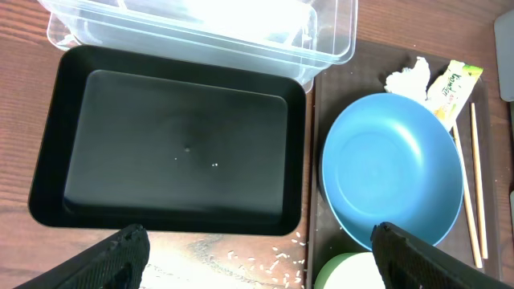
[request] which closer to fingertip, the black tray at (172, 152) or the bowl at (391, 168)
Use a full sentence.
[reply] Of the black tray at (172, 152) and the bowl at (391, 168), the manipulator's fingertips sit nearer to the black tray.
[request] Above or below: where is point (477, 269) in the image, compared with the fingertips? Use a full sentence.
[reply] Point (477, 269) appears below the fingertips in the image.
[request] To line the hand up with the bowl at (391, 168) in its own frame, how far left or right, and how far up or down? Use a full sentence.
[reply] The sideways and vertical offset from the gripper's axis to the bowl at (391, 168) is 18.8 cm to the right and 12.1 cm down.
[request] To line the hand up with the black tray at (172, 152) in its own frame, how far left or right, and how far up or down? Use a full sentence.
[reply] The sideways and vertical offset from the gripper's axis to the black tray at (172, 152) is 10.3 cm to the left and 7.3 cm down.
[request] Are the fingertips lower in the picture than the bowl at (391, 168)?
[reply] Yes.
